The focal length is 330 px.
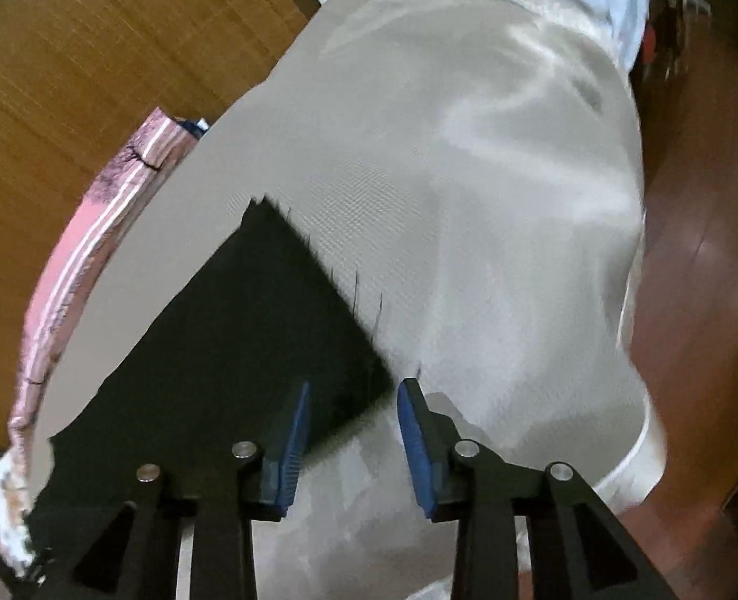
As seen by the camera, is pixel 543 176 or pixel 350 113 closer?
pixel 543 176

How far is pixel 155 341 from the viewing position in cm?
25.8

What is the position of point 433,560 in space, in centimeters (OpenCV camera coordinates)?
(3.0, 11.5, 10.9)

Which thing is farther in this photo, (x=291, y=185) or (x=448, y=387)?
(x=291, y=185)

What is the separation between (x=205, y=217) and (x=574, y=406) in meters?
0.357

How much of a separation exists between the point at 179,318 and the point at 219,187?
0.537 ft

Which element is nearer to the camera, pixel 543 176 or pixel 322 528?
pixel 322 528

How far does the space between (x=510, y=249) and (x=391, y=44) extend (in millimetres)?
412

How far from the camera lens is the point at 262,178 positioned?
288 millimetres

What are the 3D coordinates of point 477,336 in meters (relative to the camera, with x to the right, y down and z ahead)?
(0.051, 0.017, 0.146)

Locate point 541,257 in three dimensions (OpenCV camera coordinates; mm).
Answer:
(88, -22, 148)

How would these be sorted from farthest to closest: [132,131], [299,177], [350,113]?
1. [132,131]
2. [350,113]
3. [299,177]

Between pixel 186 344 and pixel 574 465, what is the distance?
271mm

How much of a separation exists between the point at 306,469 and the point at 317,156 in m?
0.241

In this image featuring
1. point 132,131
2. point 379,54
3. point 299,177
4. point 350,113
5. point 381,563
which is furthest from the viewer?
point 132,131

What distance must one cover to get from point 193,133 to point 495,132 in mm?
501

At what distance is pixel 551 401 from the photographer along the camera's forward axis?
12.0 cm

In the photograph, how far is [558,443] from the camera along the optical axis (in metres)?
0.111

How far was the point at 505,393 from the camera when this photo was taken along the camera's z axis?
0.130 m

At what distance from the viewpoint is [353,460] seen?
0.475 ft

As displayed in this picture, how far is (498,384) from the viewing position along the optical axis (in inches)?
5.23

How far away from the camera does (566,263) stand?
14.1 centimetres

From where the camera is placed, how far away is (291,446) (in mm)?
84
